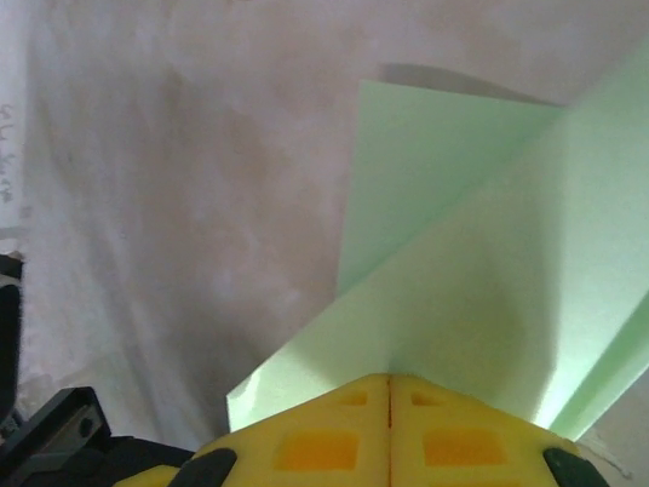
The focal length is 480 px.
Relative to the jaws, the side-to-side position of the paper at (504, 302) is 1.9 cm right.
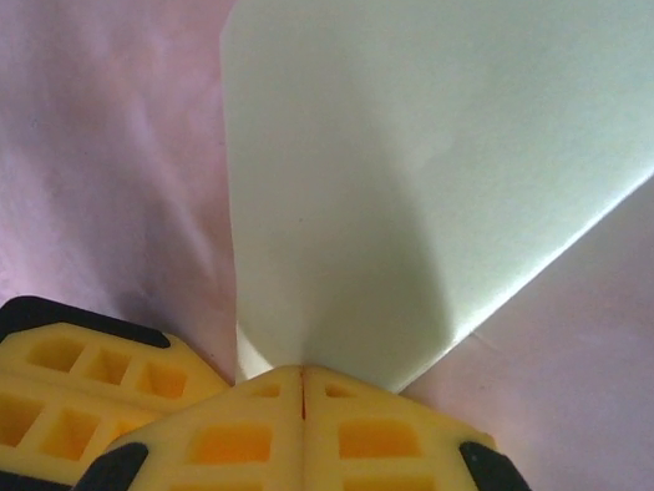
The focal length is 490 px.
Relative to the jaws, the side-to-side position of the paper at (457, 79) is 1.9 cm right.
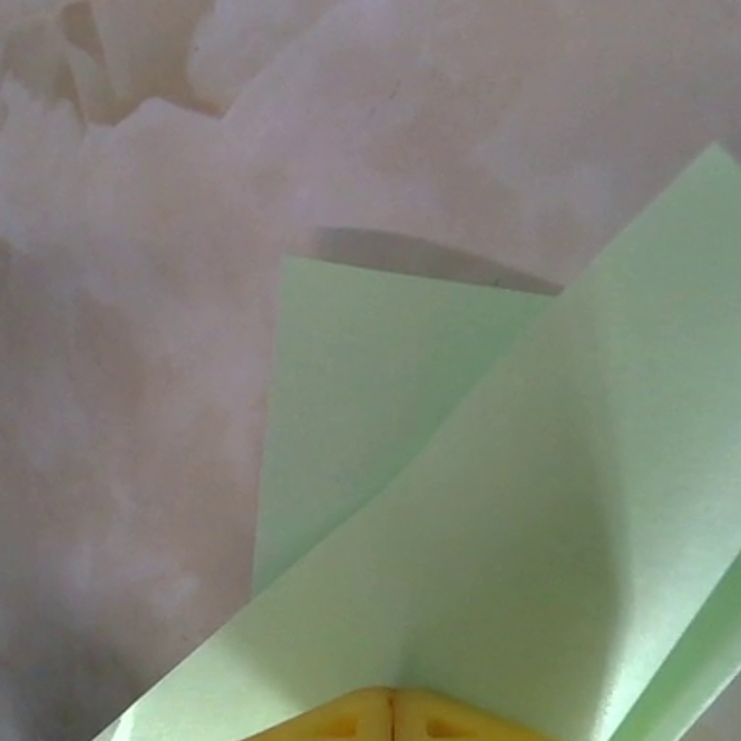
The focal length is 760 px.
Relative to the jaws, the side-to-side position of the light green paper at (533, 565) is 1.4 cm right.
